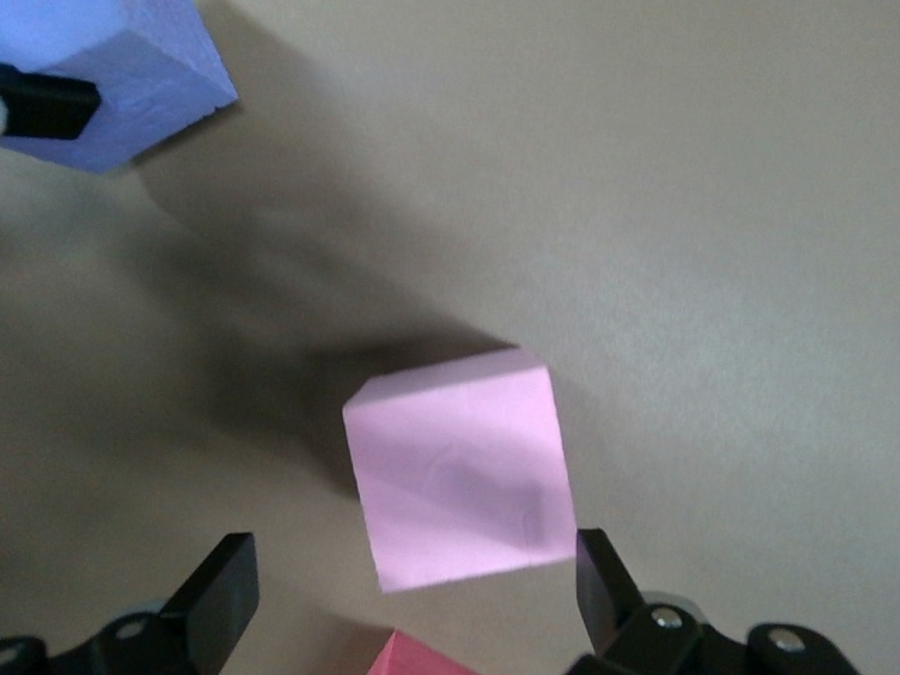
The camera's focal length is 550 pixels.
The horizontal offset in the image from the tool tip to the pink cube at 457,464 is 0.5 inches right.
